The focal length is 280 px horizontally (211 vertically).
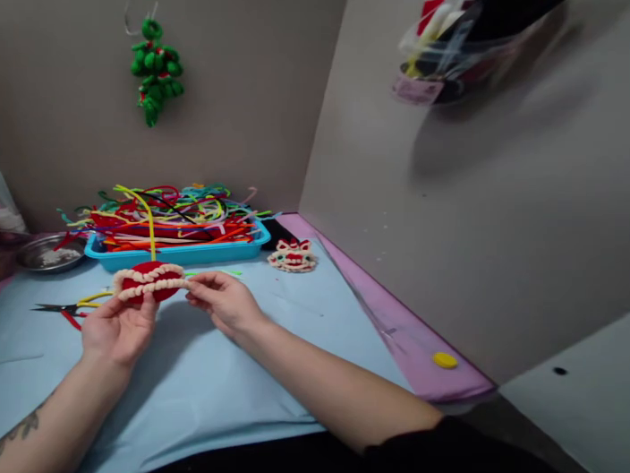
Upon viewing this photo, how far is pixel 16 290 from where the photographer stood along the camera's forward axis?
357 mm

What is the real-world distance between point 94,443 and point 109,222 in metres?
0.453

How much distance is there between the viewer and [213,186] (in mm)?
644

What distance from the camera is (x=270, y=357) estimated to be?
1.039 feet

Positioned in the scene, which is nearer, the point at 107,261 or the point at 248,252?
the point at 107,261

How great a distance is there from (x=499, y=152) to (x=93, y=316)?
0.508 metres

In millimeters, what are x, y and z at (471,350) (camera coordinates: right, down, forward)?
(189, 198, 454)

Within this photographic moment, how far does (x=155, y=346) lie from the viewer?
33.8cm

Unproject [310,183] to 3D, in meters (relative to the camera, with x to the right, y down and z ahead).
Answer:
(-0.014, -0.171, 0.741)

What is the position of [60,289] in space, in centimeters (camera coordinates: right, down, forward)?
(-45.0, 13.0, 38.9)

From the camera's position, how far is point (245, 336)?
1.081 ft

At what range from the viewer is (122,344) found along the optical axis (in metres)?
0.254

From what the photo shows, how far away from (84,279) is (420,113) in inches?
25.30

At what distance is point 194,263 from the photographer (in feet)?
1.674

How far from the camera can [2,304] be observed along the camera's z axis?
1.060 ft

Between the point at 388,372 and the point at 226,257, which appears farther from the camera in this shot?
the point at 226,257

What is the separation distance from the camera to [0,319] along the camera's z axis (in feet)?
0.972

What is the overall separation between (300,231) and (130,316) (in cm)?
48.8

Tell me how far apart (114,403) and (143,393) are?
0.169 feet

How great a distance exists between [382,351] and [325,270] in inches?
8.36
